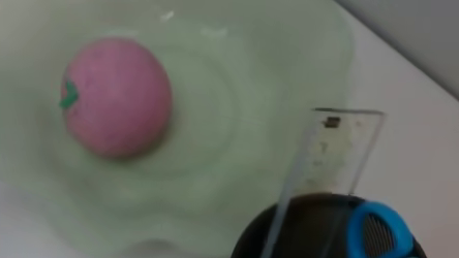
In this image, is the pink peach narrower than 3 cm? Answer: no
Which sits closer to the camera, the pink peach or the blue scissors, in this frame? Answer: blue scissors
Depth to the pale green fruit plate, please. Measure in centimeters. Number only. Answer: 38.2
